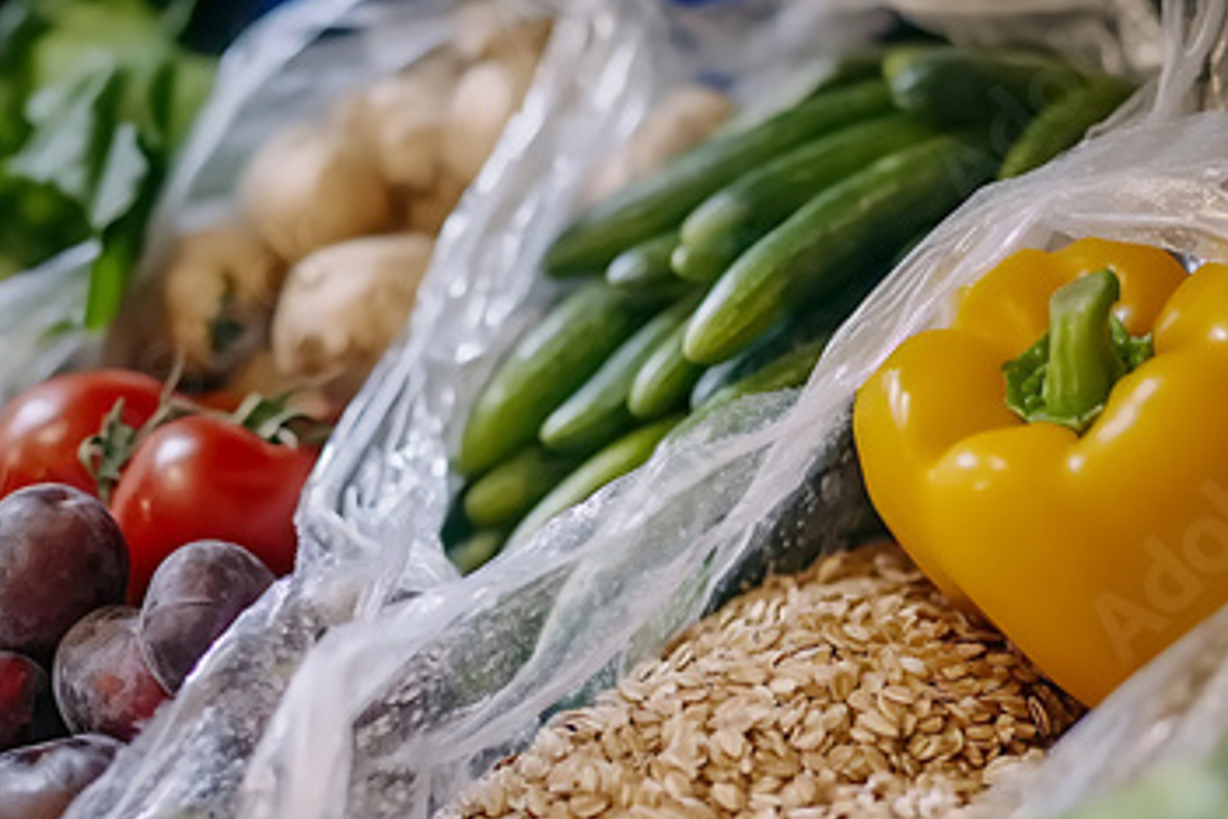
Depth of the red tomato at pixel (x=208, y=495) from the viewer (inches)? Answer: 25.3in
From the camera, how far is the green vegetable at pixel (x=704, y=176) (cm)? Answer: 66.7cm
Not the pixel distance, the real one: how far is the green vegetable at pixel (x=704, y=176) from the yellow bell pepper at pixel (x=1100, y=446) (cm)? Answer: 18.6cm
